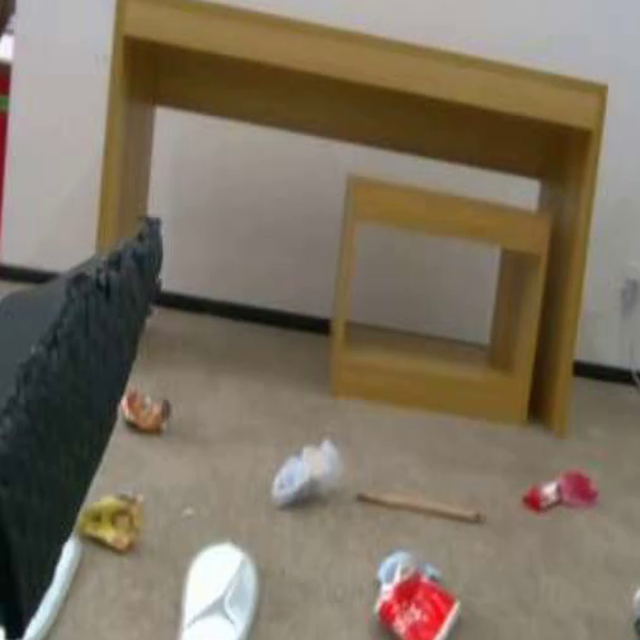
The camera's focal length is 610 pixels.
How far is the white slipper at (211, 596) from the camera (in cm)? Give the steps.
Physical span ≈ 9.7 cm
Edges: (185, 593), (255, 602)
Span in pixels = √((255 − 185)² + (602 − 593)²) = 71 px
Distance from the camera = focal length × physical span ÷ span in pixels = 610 × 9.7 ÷ 71 = 83.3 cm
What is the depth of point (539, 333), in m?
1.848
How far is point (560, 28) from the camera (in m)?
2.272
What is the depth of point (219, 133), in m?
2.205
